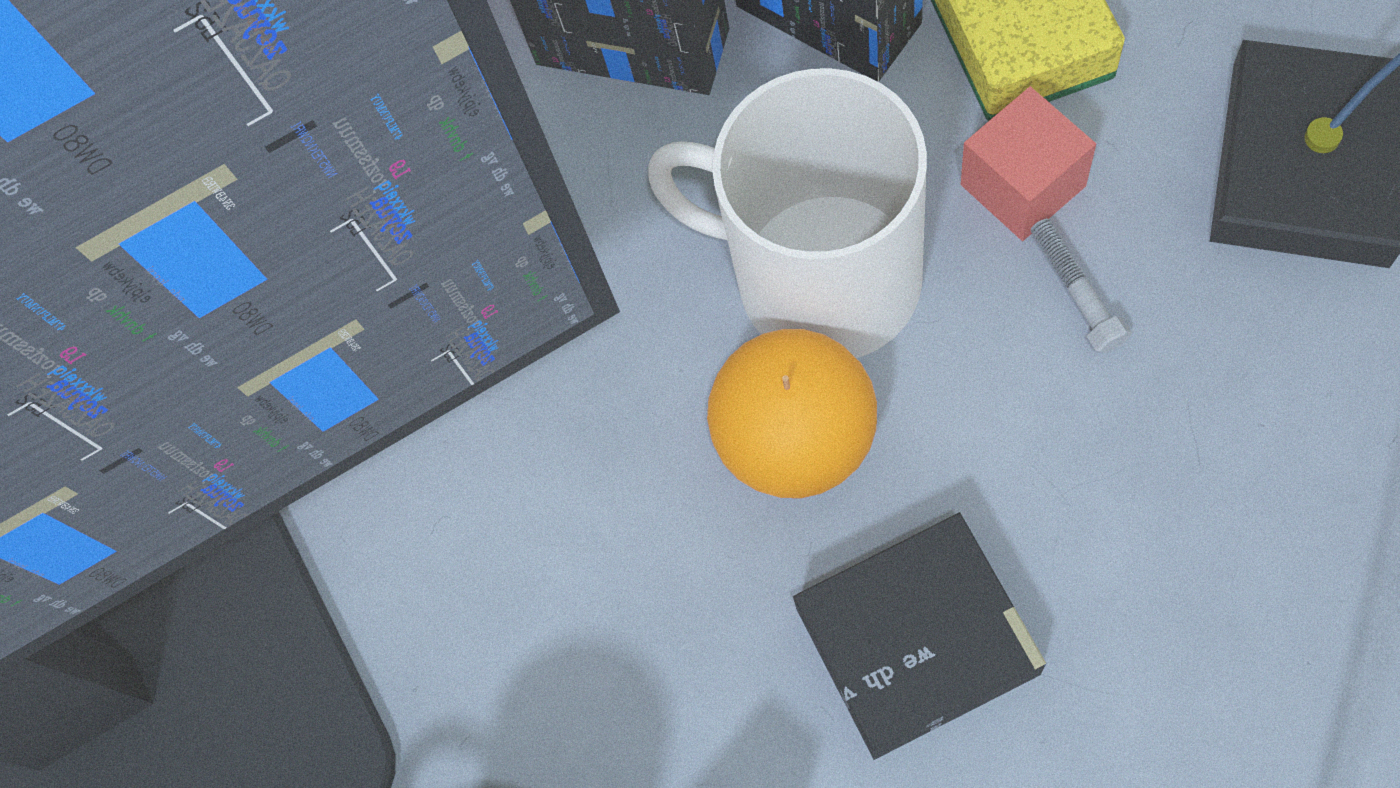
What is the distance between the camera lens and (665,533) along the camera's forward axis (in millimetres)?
685

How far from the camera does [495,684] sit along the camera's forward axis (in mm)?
671

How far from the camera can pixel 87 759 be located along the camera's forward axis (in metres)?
0.671

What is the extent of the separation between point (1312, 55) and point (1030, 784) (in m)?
0.346

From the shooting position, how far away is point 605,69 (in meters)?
0.759

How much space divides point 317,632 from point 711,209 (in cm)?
26.3

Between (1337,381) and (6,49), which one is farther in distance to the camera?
(1337,381)

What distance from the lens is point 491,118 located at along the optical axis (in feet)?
1.403

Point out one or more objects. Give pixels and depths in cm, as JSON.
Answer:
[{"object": "box", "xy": [918, 635], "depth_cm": 62.8}, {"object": "mug", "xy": [815, 196], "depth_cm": 72.5}]

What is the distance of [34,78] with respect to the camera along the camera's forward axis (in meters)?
0.329

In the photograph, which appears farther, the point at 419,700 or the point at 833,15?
the point at 833,15

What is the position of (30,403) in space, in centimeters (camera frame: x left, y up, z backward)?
(18.3, -0.3, -42.6)

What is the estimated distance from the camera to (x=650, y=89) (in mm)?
762

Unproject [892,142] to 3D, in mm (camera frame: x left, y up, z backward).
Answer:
(-80, 105, -650)

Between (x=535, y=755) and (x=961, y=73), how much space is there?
372 millimetres

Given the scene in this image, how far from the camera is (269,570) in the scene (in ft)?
2.264

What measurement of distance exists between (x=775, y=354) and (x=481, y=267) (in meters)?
0.179

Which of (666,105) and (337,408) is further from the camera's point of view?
(666,105)
